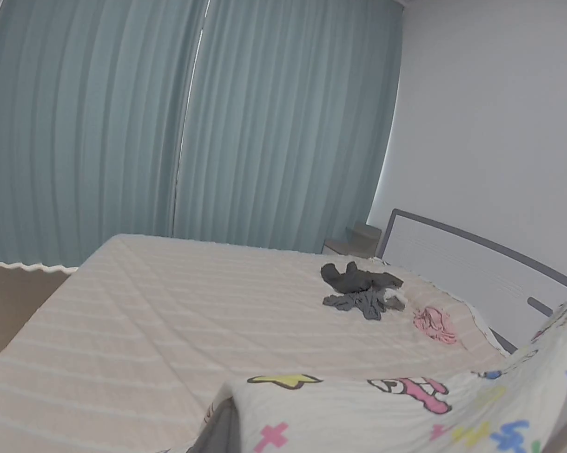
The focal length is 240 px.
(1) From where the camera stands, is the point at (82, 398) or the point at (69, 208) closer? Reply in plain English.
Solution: It looks like the point at (82, 398) is nearer.
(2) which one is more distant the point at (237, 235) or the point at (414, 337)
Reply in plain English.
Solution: That's the point at (237, 235).
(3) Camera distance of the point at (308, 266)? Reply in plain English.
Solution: Its depth is about 1.41 metres.
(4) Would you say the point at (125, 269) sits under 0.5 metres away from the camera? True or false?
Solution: False
